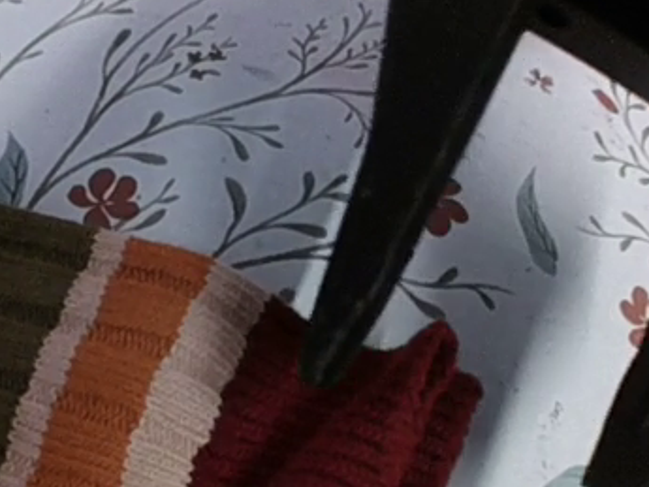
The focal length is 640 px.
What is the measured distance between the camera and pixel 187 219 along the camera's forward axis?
0.130m

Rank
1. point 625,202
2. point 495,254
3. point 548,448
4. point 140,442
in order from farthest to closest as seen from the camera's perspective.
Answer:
point 625,202
point 495,254
point 548,448
point 140,442

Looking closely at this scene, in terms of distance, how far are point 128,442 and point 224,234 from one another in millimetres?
51

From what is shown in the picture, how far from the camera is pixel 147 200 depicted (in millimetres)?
130

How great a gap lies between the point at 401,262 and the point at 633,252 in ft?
0.373

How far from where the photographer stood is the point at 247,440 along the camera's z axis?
0.098 m

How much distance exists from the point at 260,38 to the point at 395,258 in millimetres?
110

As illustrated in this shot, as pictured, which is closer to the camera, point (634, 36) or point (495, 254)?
point (634, 36)

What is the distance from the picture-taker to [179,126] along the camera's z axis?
142 millimetres

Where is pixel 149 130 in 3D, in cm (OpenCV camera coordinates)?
(-3.9, -2.5, 13.9)

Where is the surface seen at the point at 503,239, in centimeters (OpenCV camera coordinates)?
(4.3, -0.1, 14.9)

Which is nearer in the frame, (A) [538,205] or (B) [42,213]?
(B) [42,213]

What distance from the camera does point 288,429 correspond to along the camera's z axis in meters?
0.101

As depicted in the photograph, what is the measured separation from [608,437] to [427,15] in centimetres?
7.0

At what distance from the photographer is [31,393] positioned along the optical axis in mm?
93

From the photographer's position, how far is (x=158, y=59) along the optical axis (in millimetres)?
151

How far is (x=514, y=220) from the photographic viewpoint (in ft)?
0.503

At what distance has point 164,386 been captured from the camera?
0.097 m

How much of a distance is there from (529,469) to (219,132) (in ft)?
0.325

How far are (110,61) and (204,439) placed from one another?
9.7 cm

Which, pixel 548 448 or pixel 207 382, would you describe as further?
pixel 548 448

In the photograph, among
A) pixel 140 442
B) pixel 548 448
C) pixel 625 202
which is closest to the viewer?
pixel 140 442

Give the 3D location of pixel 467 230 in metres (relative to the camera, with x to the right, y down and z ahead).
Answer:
(0.033, -0.003, 0.147)
